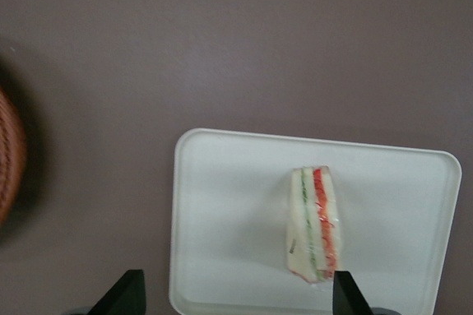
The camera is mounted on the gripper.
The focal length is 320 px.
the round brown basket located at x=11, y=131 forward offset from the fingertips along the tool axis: 20 cm
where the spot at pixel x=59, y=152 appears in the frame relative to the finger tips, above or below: Above
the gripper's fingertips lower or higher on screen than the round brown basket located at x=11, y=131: Lower
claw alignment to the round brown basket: Left 26 cm, then up 7 cm
